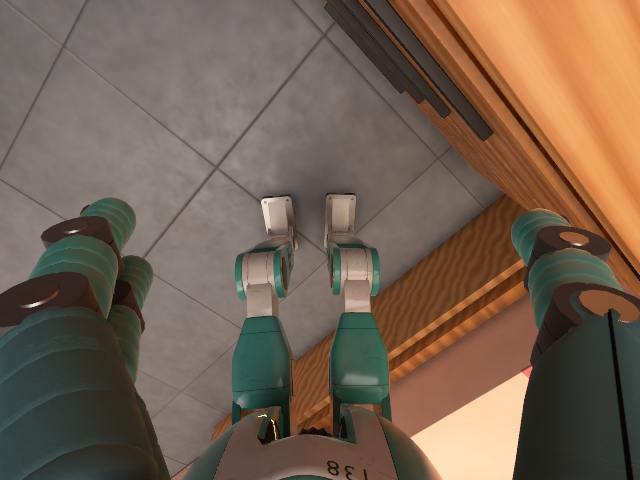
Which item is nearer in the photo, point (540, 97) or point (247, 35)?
point (540, 97)

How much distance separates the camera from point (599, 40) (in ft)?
0.988

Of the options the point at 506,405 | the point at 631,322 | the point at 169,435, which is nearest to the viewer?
the point at 631,322

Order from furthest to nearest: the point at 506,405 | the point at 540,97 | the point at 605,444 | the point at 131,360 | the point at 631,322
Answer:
the point at 506,405
the point at 540,97
the point at 131,360
the point at 631,322
the point at 605,444

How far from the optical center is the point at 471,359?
0.948 meters

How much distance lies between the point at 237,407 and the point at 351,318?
0.265 metres

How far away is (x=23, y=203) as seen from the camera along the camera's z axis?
3.694 ft

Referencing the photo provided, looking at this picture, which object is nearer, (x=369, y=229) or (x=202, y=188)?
(x=202, y=188)

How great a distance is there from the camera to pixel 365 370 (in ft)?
2.131

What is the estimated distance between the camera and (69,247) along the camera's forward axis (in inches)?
3.42

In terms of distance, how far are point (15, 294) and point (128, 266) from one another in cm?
5.4

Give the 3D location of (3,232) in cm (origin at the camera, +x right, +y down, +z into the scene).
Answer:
(-105.2, -2.5, 117.4)

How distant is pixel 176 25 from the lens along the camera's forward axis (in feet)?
2.953

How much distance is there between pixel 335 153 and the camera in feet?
3.510

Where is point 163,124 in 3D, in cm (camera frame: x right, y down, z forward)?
(-45.1, -33.3, 101.8)

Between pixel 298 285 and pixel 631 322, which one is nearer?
pixel 631 322

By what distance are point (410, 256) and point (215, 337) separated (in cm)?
83.2

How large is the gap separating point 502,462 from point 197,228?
1.165 metres

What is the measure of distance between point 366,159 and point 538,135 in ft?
2.434

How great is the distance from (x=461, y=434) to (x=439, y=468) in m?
0.165

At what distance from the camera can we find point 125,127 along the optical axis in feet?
3.344

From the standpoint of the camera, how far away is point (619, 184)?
0.366 metres

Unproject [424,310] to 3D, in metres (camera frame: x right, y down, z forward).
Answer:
(0.324, 0.218, 1.095)
